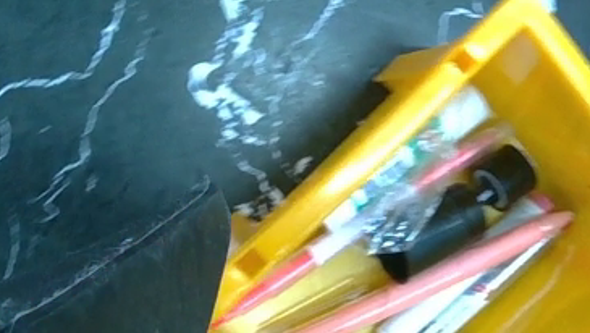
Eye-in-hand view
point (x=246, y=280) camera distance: 20.7 cm
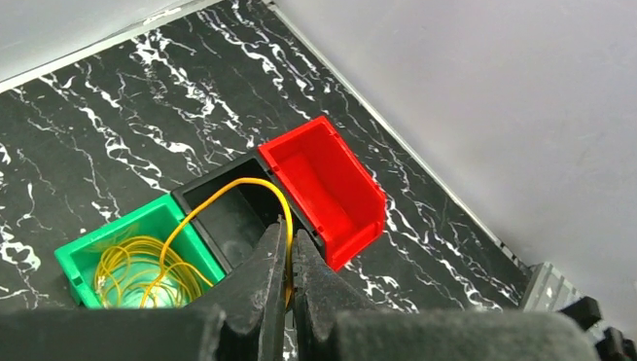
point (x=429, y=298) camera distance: 62.4 cm
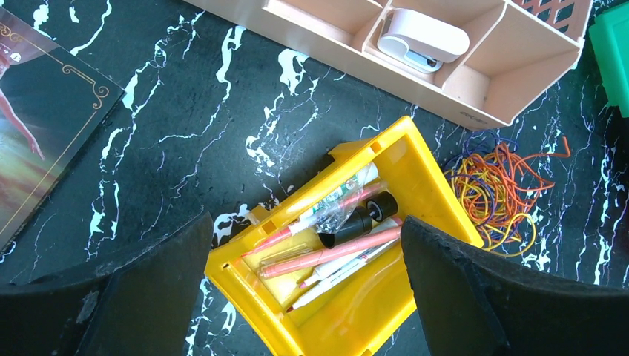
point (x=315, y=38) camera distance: 24.9 cm
